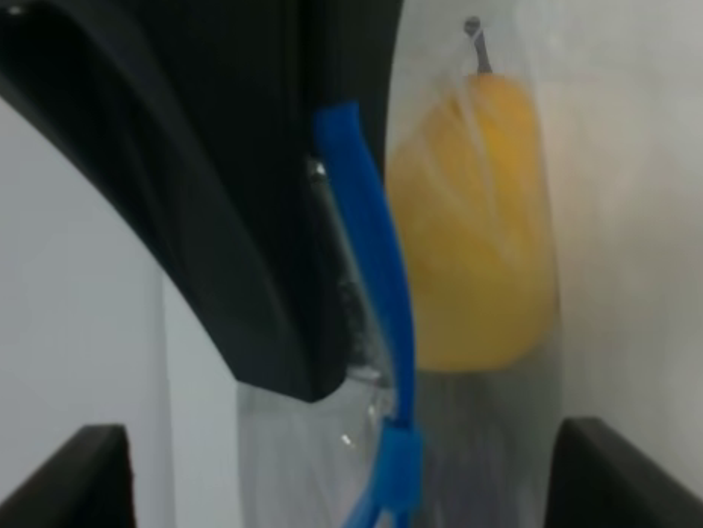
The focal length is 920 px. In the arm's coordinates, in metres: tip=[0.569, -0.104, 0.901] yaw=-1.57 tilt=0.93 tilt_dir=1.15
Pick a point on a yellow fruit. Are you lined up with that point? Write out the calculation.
Yellow fruit: at (478, 242)
Spot straight below the gripper: (346, 486)
Error right in the picture ~ -0.065 m (measured parallel to the ground, though from here the point appears right of the landing spot)
Error up in the picture ~ 0.027 m
Picture right, in the arm's axes = (cos(yaw), sin(yaw)) = (cos(-1.57), sin(-1.57)) = (0.001, -1.000)
Picture up, in the arm's axes = (-sin(yaw), cos(yaw)) = (1.000, 0.001)
Move = error right * picture right + error up * picture up = -0.065 * (0.001, -1.000) + 0.027 * (1.000, 0.001) = (0.027, 0.065) m
New position = tip + move = (0.569, -0.104) + (0.027, 0.065) = (0.596, -0.039) m
Distance to move = sqrt(0.027**2 + 0.065**2) = 0.070 m
Lined up (within 0.02 m)? 0.070 >= 0.02, so no
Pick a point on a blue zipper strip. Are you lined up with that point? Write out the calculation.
Blue zipper strip: at (373, 273)
Spot straight below the gripper: (346, 486)
Error right in the picture ~ 0.005 m
Error up in the picture ~ 0.029 m
Picture right, in the arm's axes = (cos(yaw), sin(yaw)) = (cos(-1.57), sin(-1.57)) = (0.001, -1.000)
Picture up, in the arm's axes = (-sin(yaw), cos(yaw)) = (1.000, 0.001)
Move = error right * picture right + error up * picture up = 0.005 * (0.001, -1.000) + 0.029 * (1.000, 0.001) = (0.029, -0.005) m
New position = tip + move = (0.569, -0.104) + (0.029, -0.005) = (0.598, -0.109) m
Distance to move = sqrt(0.029**2 + (-0.005)**2) = 0.029 m
Lined up (within 0.02 m)? 0.029 >= 0.02, so no
